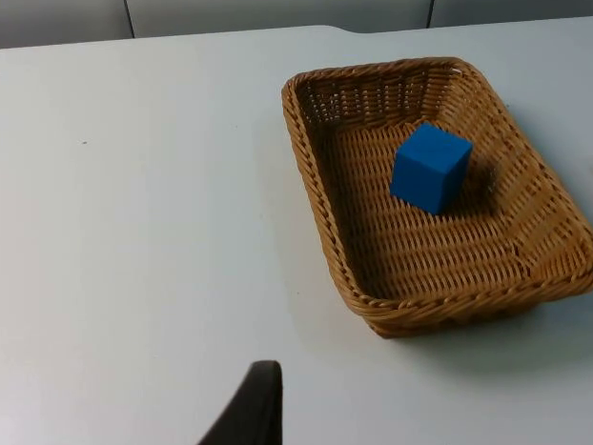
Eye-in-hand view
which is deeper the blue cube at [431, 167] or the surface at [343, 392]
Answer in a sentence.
Of the blue cube at [431, 167] and the surface at [343, 392], the more distant from the viewpoint is the blue cube at [431, 167].
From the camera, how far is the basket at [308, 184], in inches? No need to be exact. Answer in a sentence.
The camera sees the basket at [308, 184] at a depth of 19 inches.
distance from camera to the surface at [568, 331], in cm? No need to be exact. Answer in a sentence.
Along the camera's viewing axis, the surface at [568, 331] is 46 centimetres out.
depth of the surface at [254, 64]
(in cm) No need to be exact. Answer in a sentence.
From the viewpoint of this photo, the surface at [254, 64] is 72 centimetres away.
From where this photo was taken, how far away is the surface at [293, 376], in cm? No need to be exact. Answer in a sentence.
From the lens, the surface at [293, 376] is about 43 centimetres away.
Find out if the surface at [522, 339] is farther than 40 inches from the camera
No
